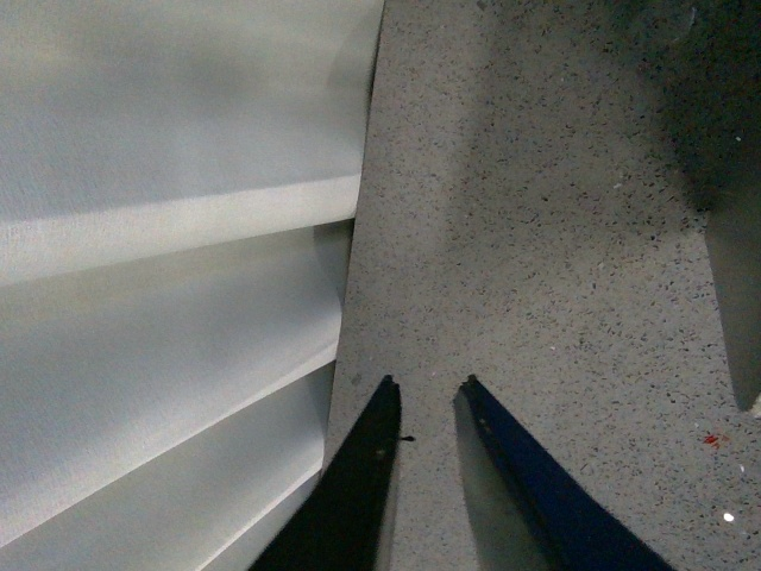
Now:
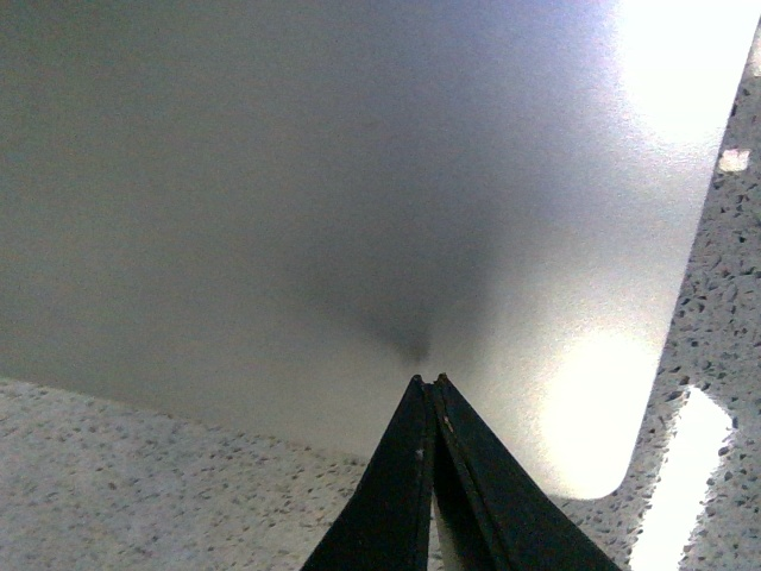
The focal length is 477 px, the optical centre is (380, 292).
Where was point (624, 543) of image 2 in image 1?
out of view
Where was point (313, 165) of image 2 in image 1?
out of view
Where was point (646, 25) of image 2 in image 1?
out of view
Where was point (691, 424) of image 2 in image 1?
out of view
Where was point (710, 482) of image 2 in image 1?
out of view
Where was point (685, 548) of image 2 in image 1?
out of view
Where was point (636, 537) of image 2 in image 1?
out of view
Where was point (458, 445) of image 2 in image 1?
on the gripper
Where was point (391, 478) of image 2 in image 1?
on the gripper
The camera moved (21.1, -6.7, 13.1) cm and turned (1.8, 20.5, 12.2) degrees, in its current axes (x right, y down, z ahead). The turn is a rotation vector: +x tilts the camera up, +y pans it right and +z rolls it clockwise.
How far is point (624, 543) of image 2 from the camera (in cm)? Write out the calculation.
In image 1: out of view, so can't triangulate
Depth by eye ≈ 12.9 cm
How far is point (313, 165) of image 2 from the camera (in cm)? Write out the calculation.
In image 1: out of view, so can't triangulate
Depth by eye ≈ 10.8 cm
